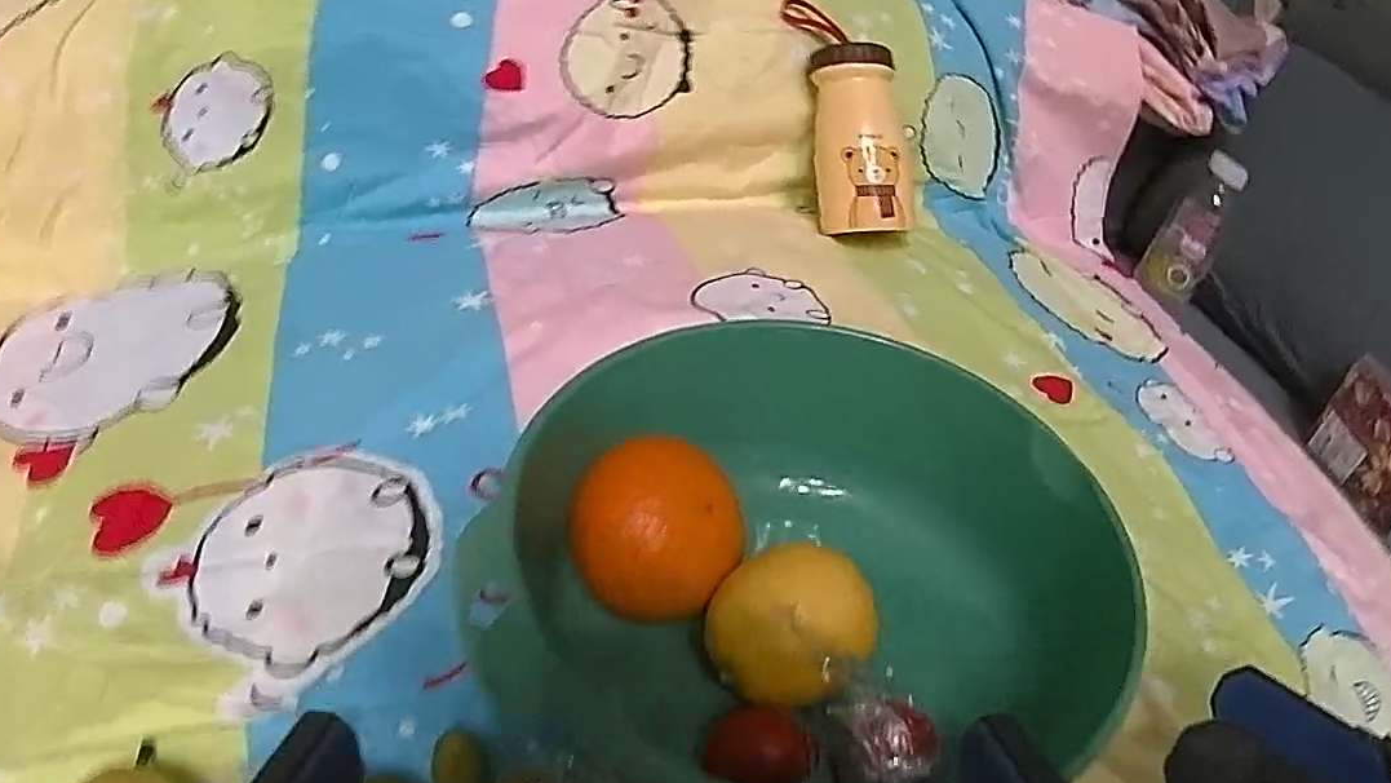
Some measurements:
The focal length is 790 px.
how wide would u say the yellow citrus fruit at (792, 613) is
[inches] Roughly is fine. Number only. 2
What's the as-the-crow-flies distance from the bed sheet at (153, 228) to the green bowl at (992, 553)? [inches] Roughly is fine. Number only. 21
